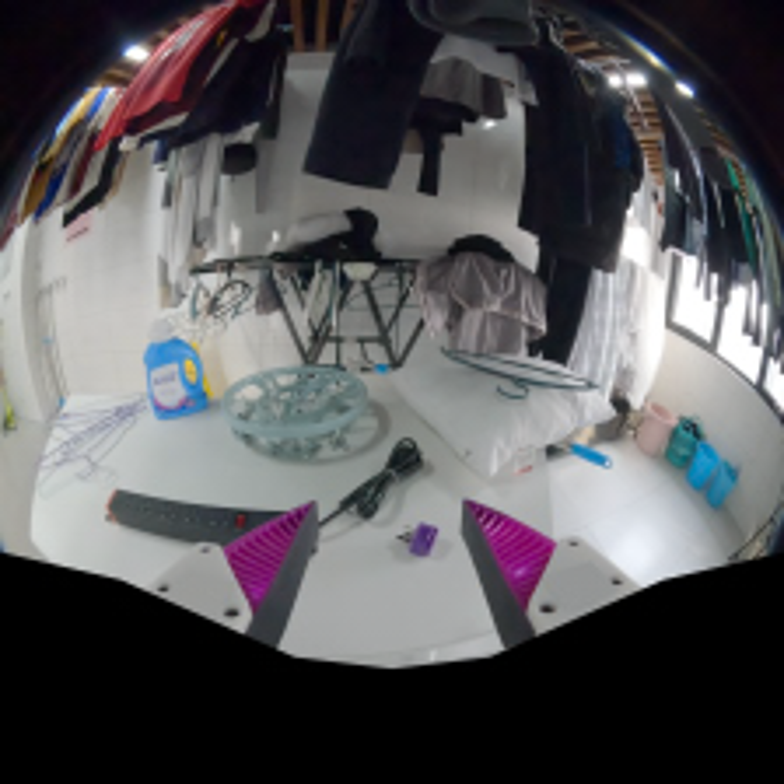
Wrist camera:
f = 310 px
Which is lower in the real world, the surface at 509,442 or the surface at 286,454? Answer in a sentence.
The surface at 286,454 is lower.
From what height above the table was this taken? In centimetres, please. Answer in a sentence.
The camera is at 36.1 centimetres.
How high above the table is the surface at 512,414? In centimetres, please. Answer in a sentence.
It's 12.1 centimetres up.
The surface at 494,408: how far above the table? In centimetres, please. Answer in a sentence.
Its height is 12.4 centimetres.
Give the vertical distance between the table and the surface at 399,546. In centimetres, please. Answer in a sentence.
It's 0.0 centimetres up.
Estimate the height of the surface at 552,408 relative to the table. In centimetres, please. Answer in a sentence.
It's 12.2 centimetres up.
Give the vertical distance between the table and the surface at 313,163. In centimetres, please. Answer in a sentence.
Its height is 49.3 centimetres.
